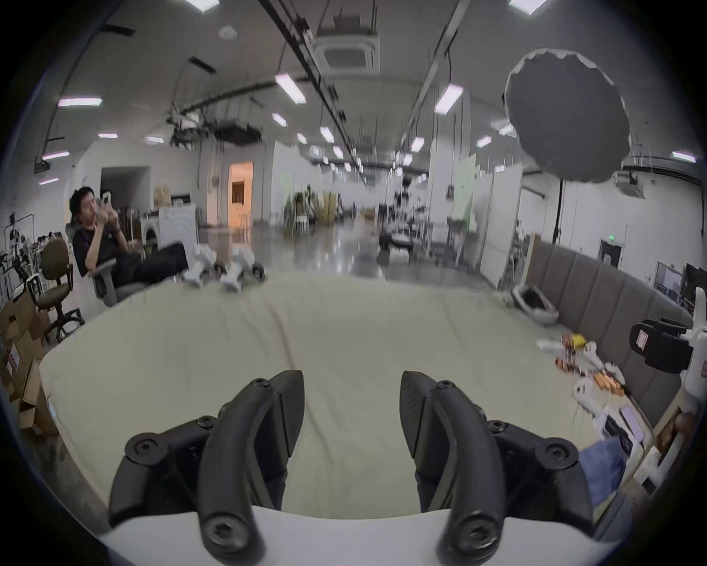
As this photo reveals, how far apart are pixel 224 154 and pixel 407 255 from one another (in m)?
7.000

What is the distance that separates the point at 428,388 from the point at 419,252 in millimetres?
4458

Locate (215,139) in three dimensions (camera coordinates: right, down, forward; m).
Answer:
(-4.440, -4.690, 4.725)

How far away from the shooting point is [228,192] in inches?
235.35

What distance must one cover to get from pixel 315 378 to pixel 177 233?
8.273 ft

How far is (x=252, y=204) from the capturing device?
20.946 ft

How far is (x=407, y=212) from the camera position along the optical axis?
12.895ft

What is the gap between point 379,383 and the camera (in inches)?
16.36

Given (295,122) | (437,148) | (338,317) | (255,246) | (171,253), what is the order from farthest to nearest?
(295,122) > (437,148) > (255,246) > (171,253) > (338,317)

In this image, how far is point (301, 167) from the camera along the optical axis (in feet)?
21.576

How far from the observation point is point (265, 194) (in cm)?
633.2

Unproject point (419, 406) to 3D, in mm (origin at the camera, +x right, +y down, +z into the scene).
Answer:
(29, 53, 77)

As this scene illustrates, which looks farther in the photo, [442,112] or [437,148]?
[437,148]

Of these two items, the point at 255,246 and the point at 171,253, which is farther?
the point at 255,246

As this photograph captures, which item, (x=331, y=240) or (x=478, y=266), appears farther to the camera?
(x=331, y=240)

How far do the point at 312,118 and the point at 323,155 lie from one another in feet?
4.815

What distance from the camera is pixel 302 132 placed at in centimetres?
605.7

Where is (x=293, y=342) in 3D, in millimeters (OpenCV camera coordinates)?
(-156, 153, 518)

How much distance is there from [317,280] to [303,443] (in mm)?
756

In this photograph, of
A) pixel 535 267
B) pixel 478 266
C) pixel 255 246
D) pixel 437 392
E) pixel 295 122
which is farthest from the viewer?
pixel 295 122

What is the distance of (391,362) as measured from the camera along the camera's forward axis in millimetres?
482

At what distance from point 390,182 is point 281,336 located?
7304 mm

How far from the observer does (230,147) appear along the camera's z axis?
5.446 metres
